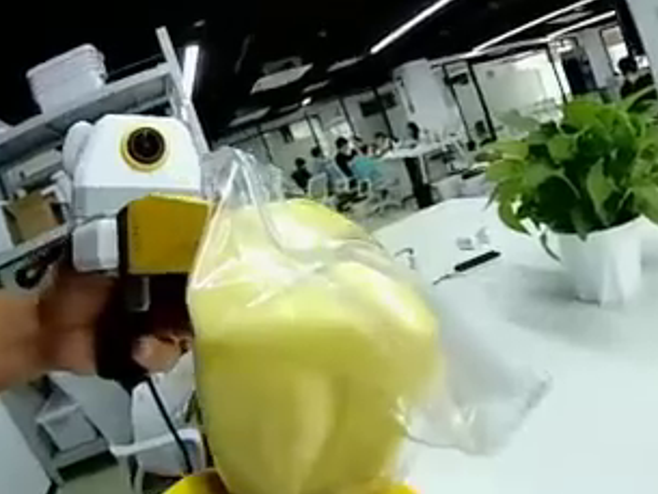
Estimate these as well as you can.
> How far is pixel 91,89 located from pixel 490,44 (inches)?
205.6 inches.
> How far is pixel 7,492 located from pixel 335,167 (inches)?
205.1 inches.
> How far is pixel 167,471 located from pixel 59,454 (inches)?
61.1 inches.
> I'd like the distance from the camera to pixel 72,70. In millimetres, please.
2000 millimetres.
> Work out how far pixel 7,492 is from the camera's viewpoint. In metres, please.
1.552 metres.
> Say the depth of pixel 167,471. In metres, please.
1.113 metres.
